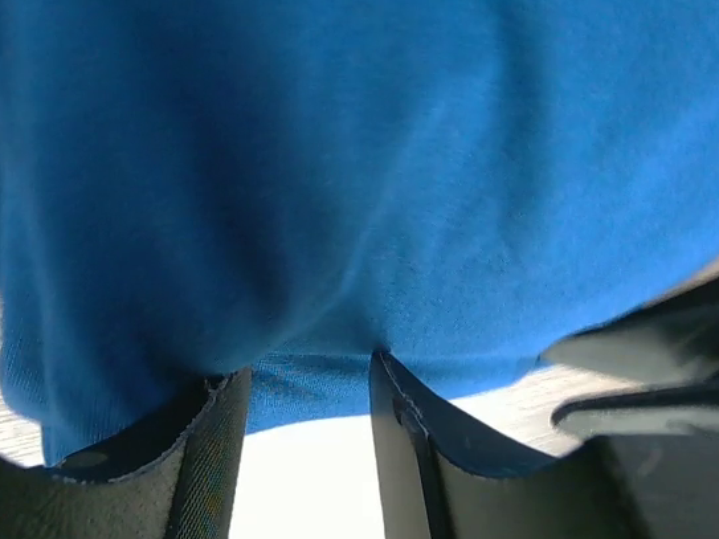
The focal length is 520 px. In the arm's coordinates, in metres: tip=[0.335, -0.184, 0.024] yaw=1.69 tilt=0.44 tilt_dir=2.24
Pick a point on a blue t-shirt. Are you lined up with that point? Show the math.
Blue t-shirt: pixel (334, 172)
Where the gripper would land: (306, 351)
Error right in the picture ≈ 0.008 m
Error up in the picture ≈ 0.055 m
Picture right, in the arm's axes = (cos(yaw), sin(yaw)) = (cos(1.69), sin(1.69)) = (-0.119, 0.993)
Picture up, in the arm's axes = (-sin(yaw), cos(yaw)) = (-0.993, -0.119)
Move = error right × picture right + error up × picture up = 0.008 × (-0.119, 0.993) + 0.055 × (-0.993, -0.119) = (-0.056, 0.001) m
Goal = tip + move = (0.335, -0.184) + (-0.056, 0.001) = (0.279, -0.183) m
Length of the move = √((-0.056)² + 0.001²) = 0.056 m
Lined up (within 0.02 m)? 0.056 ≥ 0.02, so no
